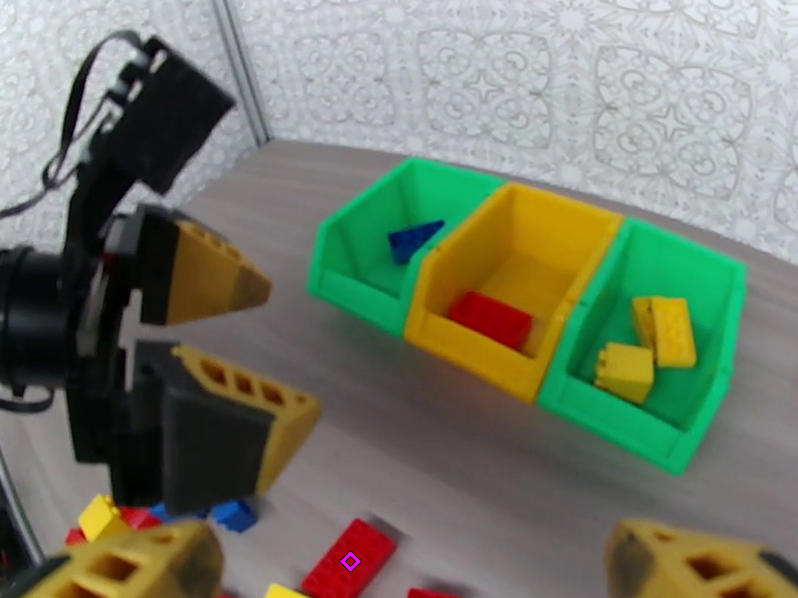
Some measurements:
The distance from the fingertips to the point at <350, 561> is 0.214 m.
